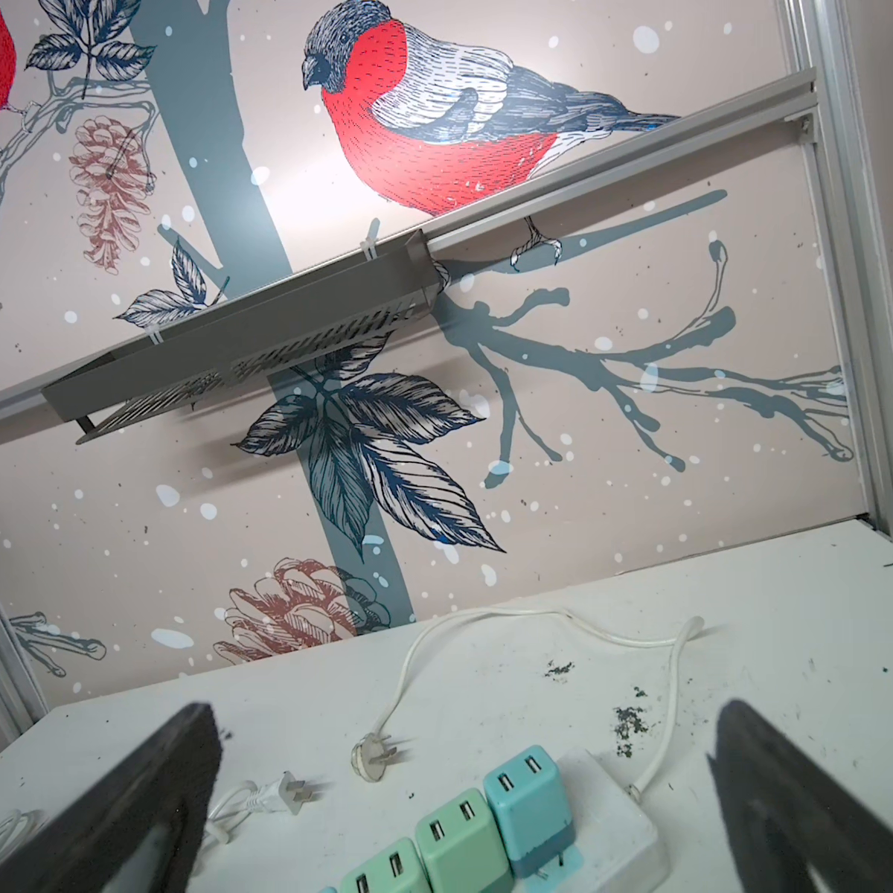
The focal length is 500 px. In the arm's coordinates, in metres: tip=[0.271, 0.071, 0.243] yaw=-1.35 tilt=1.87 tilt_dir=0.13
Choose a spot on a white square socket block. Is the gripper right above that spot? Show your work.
White square socket block: pixel (614, 860)
Where the gripper would land: below the image
Error right in the image ≈ 0.025 m
Error up in the image ≈ 0.152 m
Image right, in the arm's axes = (cos(yaw), sin(yaw)) = (cos(-1.35), sin(-1.35)) = (0.219, -0.976)
Image up, in the arm's axes = (-sin(yaw), cos(yaw)) = (0.976, 0.219)
Move = error right × image right + error up × image up = 0.025 × (0.219, -0.976) + 0.152 × (0.976, 0.219) = (0.154, 0.009) m
New position = tip + move = (0.271, 0.071) + (0.154, 0.009) = (0.425, 0.080) m
Distance to move = √(0.154² + 0.009²) = 0.154 m
Lined up (within 0.02 m)? 0.154 ≥ 0.02, so no
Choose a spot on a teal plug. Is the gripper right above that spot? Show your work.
Teal plug: pixel (525, 789)
Where the gripper would land: below the image
Error right in the image ≈ -0.011 m
Error up in the image ≈ 0.159 m
Image right, in the arm's axes = (cos(yaw), sin(yaw)) = (cos(-1.35), sin(-1.35)) = (0.219, -0.976)
Image up, in the arm's axes = (-sin(yaw), cos(yaw)) = (0.976, 0.219)
Move = error right × image right + error up × image up = -0.011 × (0.219, -0.976) + 0.159 × (0.976, 0.219) = (0.153, 0.046) m
New position = tip + move = (0.271, 0.071) + (0.153, 0.046) = (0.424, 0.117) m
Distance to move = √(0.153² + 0.046²) = 0.160 m
Lined up (within 0.02 m)? 0.160 ≥ 0.02, so no
